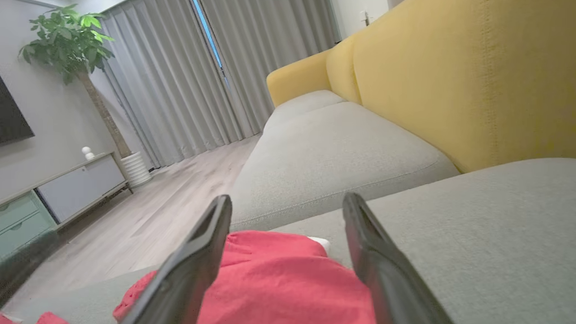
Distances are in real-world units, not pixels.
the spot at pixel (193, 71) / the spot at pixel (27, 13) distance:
1.69 metres
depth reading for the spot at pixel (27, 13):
2.74 metres
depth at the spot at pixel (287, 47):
3.46 metres
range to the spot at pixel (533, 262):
0.23 metres
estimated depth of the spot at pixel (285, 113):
1.95 metres
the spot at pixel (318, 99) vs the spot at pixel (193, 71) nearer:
the spot at pixel (318, 99)
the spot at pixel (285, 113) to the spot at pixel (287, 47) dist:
1.83 metres
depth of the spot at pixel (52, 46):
2.68 metres
